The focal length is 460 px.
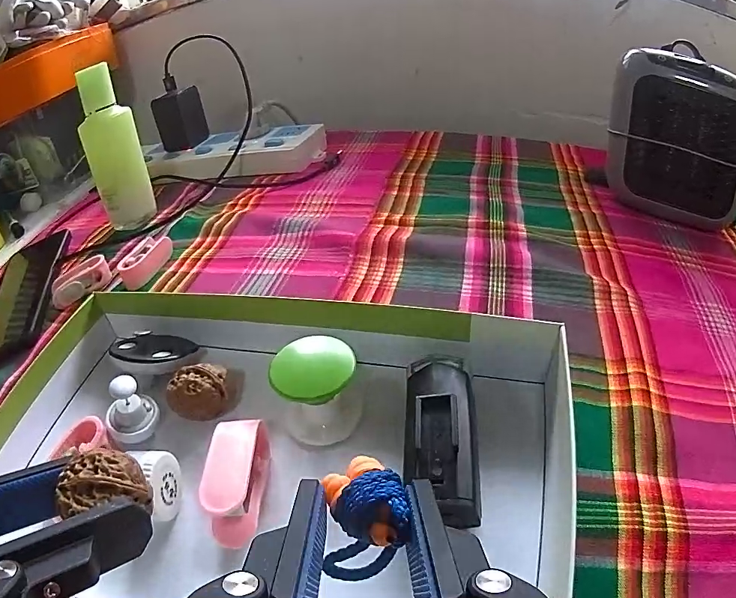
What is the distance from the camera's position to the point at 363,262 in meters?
0.276

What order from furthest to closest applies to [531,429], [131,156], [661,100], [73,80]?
[73,80] → [131,156] → [661,100] → [531,429]

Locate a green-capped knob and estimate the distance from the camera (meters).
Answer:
(311, 368), 0.167 meters

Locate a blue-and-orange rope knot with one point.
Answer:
(371, 503)

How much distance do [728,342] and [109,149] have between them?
45.6cm

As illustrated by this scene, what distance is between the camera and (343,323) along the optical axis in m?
0.197

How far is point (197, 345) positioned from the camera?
0.217m

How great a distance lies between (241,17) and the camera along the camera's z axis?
50.7 cm

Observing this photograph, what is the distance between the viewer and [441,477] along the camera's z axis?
0.452 feet

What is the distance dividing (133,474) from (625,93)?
36.4 centimetres

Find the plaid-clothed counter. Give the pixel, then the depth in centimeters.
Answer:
[701,357], 19.4 centimeters

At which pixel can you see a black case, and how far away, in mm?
[438,439], 149 mm

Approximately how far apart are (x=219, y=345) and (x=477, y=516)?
0.151 m

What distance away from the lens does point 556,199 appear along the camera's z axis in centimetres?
33.3

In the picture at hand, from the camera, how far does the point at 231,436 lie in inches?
6.18

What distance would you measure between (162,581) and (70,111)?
59.9cm

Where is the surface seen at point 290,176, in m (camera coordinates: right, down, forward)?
(-0.069, -0.112, 0.405)

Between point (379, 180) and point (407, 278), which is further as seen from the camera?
point (379, 180)

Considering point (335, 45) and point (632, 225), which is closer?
point (632, 225)

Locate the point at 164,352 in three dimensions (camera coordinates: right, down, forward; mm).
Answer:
(-96, 23, 203)

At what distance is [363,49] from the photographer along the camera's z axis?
0.507 m
